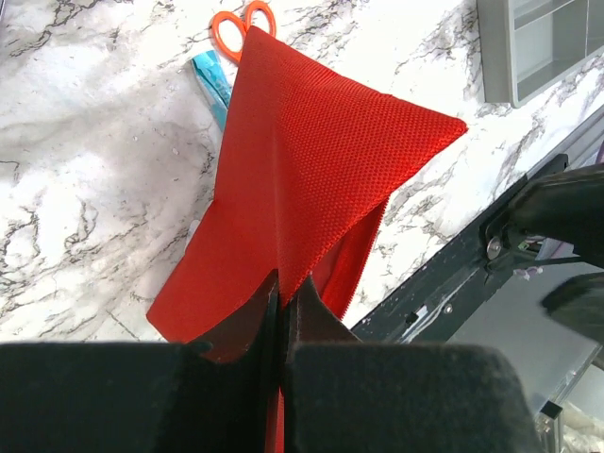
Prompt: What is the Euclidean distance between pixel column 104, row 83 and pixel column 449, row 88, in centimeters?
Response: 29.6 centimeters.

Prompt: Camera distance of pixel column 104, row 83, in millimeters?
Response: 198 millimeters.

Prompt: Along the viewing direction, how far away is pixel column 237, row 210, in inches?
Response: 7.5 inches.

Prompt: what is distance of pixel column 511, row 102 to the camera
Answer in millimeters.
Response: 357 millimeters.

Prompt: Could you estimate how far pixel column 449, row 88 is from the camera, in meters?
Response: 0.352 meters.

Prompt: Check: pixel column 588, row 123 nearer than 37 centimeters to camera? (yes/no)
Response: No.

